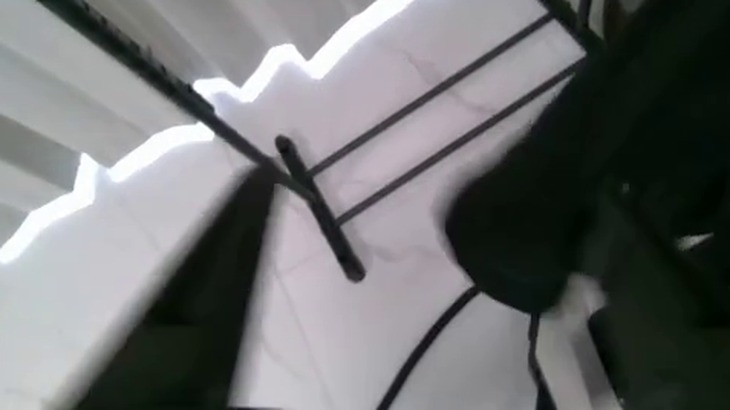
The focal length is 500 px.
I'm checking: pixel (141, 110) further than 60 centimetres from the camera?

Yep.

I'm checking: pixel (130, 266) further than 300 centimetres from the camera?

Nope.

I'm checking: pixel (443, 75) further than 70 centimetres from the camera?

Yep.

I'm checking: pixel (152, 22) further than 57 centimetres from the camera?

Yep.

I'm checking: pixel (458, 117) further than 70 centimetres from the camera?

Yep.

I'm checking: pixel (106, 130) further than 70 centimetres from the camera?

Yep.

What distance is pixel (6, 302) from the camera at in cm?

118.3

